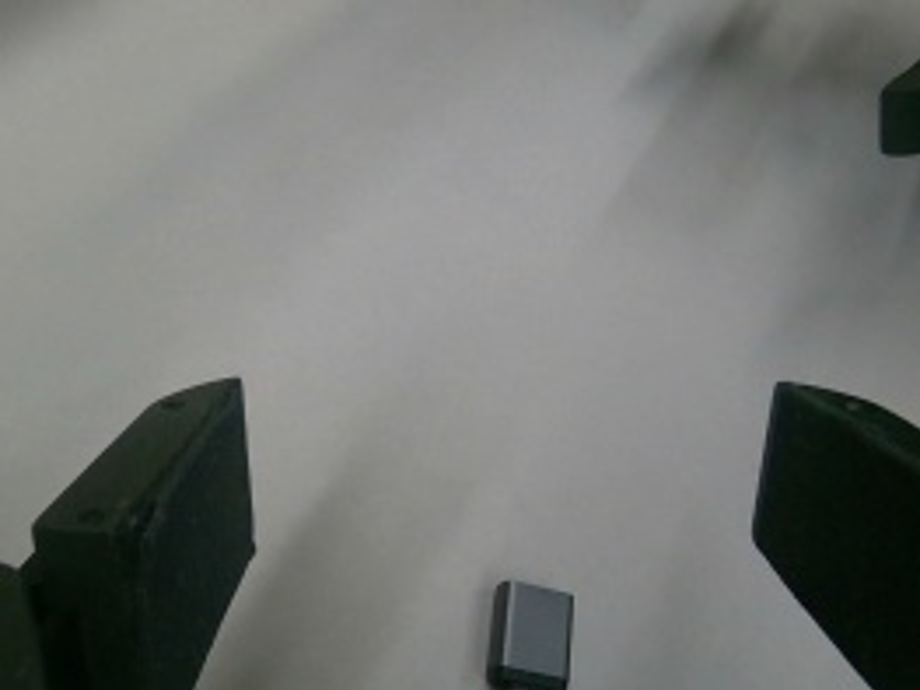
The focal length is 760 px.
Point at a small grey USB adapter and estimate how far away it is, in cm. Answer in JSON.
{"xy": [526, 639], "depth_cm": 13.8}
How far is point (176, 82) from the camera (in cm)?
18.5
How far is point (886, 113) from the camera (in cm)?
16.0
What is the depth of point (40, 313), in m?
0.15
